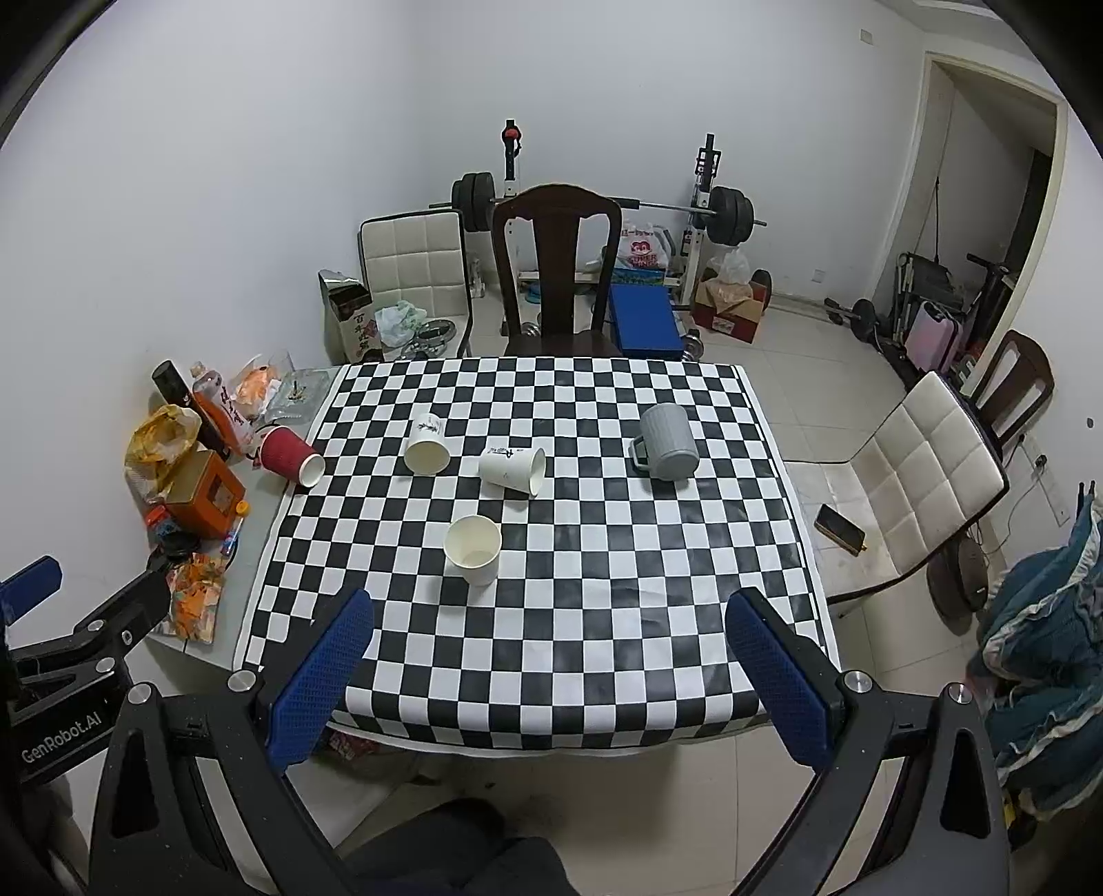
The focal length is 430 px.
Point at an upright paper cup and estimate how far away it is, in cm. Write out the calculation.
Location: (473, 547)
Opposite edges: (444, 548), (500, 554)
Size in pixels = √((500 - 444)² + (554 - 548)²) = 56 px
Actual size ≈ 7.4 cm
Depth = focal length × actual size / size in pixels = 430 × 7.4 / 56 = 56.8 cm
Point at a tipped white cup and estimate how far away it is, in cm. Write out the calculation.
Location: (515, 469)
Opposite edges: (480, 455), (545, 474)
Size in pixels = √((545 - 480)² + (474 - 455)²) = 68 px
Actual size ≈ 10.2 cm
Depth = focal length × actual size / size in pixels = 430 × 10.2 / 68 = 64.5 cm
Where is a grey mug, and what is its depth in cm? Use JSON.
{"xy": [665, 440], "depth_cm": 62.6}
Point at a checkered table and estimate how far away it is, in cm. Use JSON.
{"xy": [551, 656], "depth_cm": 48.9}
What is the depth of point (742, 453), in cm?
69.2
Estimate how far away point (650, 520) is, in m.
0.610
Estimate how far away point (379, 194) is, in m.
1.328
